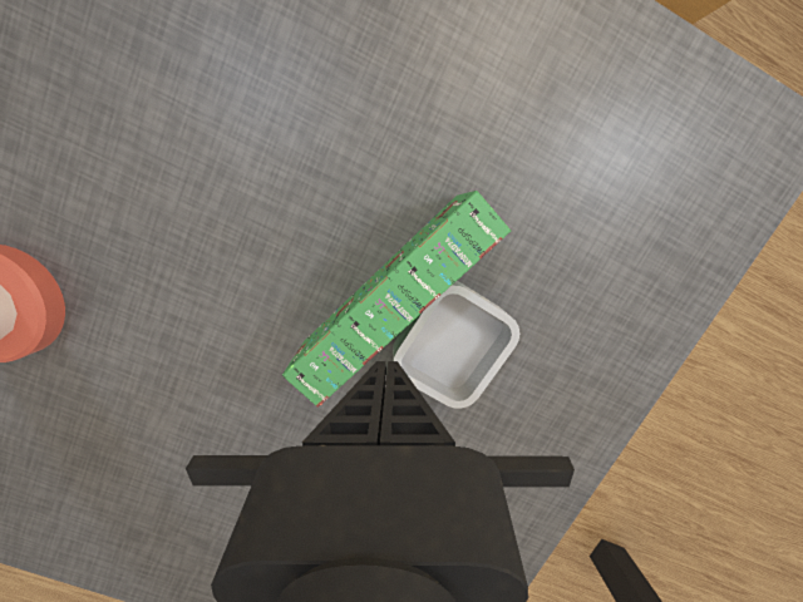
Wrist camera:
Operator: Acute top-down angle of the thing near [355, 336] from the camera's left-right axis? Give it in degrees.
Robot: 43 deg.
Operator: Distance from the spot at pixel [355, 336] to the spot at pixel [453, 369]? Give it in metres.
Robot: 0.110m.
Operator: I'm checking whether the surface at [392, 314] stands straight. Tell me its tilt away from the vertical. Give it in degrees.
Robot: 90 deg.
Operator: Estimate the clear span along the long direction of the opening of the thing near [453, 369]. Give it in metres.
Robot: 0.074m.
